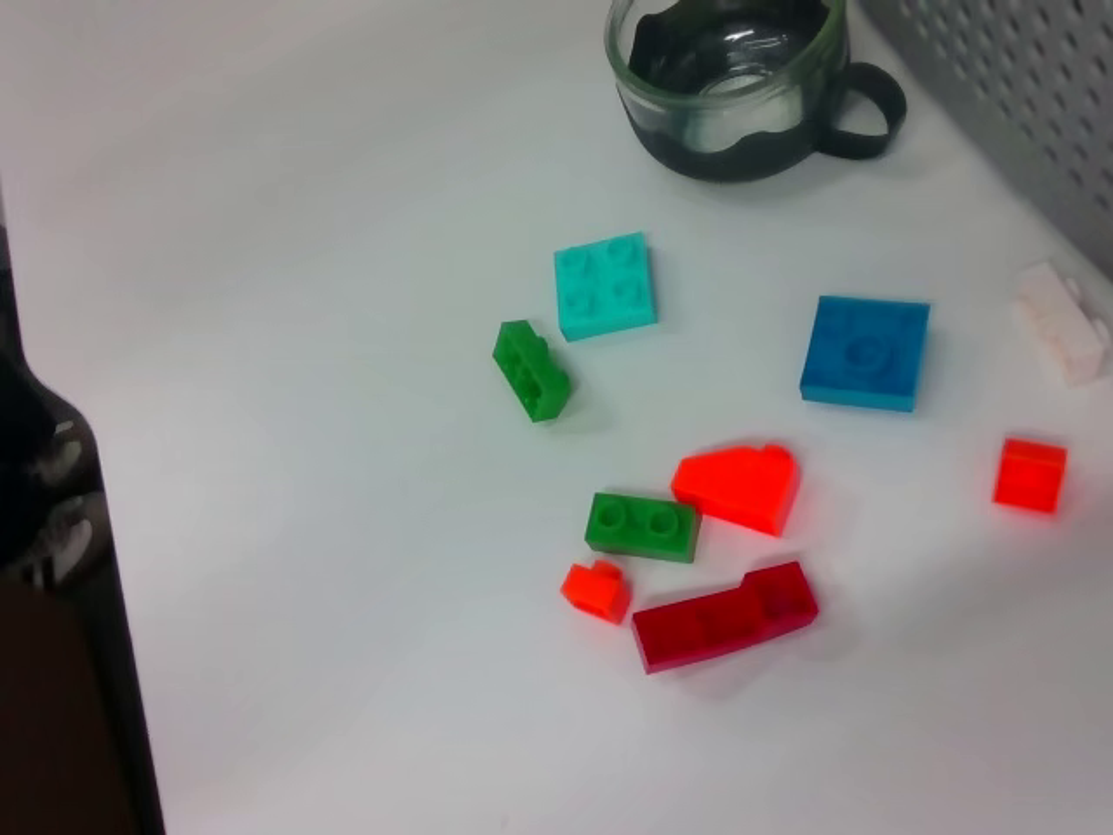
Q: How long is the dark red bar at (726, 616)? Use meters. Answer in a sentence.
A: End to end, the dark red bar at (726, 616) spans about 0.050 meters.
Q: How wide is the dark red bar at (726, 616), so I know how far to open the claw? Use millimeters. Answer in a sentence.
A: Width-wise, the dark red bar at (726, 616) comes in at 17 millimeters.
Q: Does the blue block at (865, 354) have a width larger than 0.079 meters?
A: no
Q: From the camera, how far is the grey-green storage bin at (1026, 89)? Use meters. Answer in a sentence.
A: The range from the camera to the grey-green storage bin at (1026, 89) is 0.282 meters.
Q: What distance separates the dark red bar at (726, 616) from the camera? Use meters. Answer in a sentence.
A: The distance between the lens and the dark red bar at (726, 616) is 0.288 meters.
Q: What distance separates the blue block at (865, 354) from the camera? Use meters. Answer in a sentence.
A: Looking through the camera, the blue block at (865, 354) is about 0.310 meters away.
